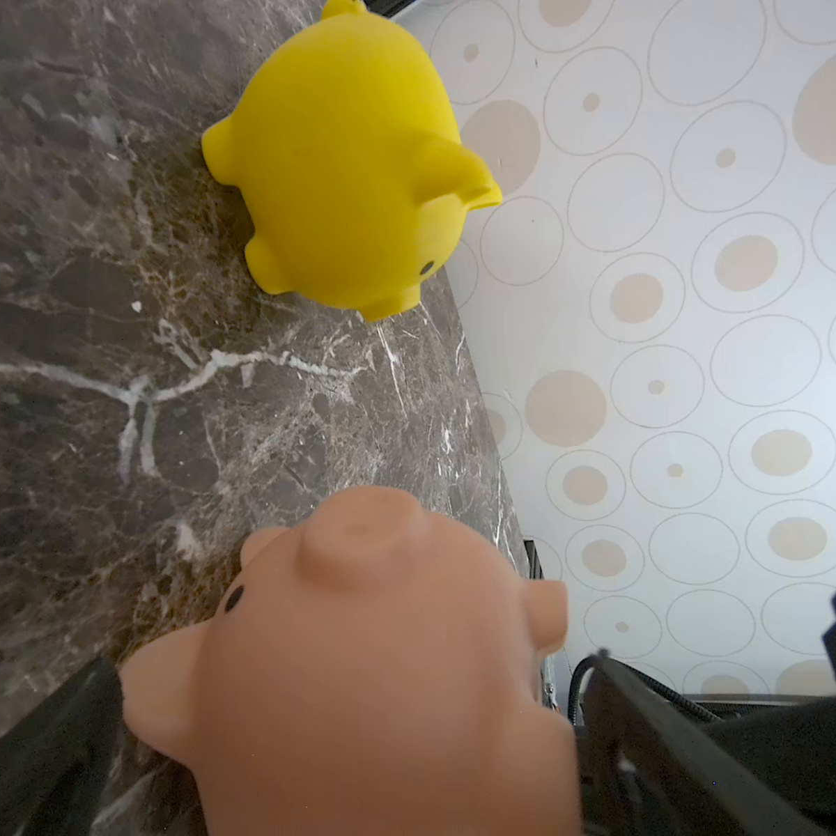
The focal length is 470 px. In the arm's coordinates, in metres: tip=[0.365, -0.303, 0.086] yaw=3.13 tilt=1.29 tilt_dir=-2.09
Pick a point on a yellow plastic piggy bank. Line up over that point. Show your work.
Yellow plastic piggy bank: pixel (350, 166)
Where the gripper would land: (351, 682)
Gap right in the picture ≈ 0.004 m
Gap up in the picture ≈ 0.167 m
Picture right, in the arm's axes = (cos(yaw), sin(yaw)) = (cos(3.13), sin(3.13)) = (-1.000, 0.012)
Picture up, in the arm's axes = (-sin(yaw), cos(yaw)) = (-0.012, -1.000)
Move = gap right × picture right + gap up × picture up = 0.004 × (-1.000, 0.012) + 0.167 × (-0.012, -1.000) = (-0.006, -0.167) m
New position = tip + move = (0.365, -0.303) + (-0.006, -0.167) = (0.359, -0.470) m
Length of the move = √((-0.006)² + (-0.167)²) = 0.167 m
Lined up to begin with (within 0.02 m)? 0.167 ≥ 0.02, so no
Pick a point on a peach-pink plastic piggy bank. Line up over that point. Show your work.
Peach-pink plastic piggy bank: pixel (345, 709)
Where the gripper would land: (351, 682)
Gap right in the picture ≈ -0.002 m
Gap up in the picture ≈ -0.004 m
Picture right, in the arm's axes = (cos(yaw), sin(yaw)) = (cos(3.13), sin(3.13)) = (-1.000, 0.012)
Picture up, in the arm's axes = (-sin(yaw), cos(yaw)) = (-0.012, -1.000)
Move = gap right × picture right + gap up × picture up = -0.002 × (-1.000, 0.012) + (-0.004) × (-0.012, -1.000) = (0.002, 0.004) m
New position = tip + move = (0.365, -0.303) + (0.002, 0.004) = (0.367, -0.299) m
Length of the move = √(0.002² + 0.004²) = 0.004 m
Lined up to begin with (within 0.02 m)? 0.004 < 0.02, so yes
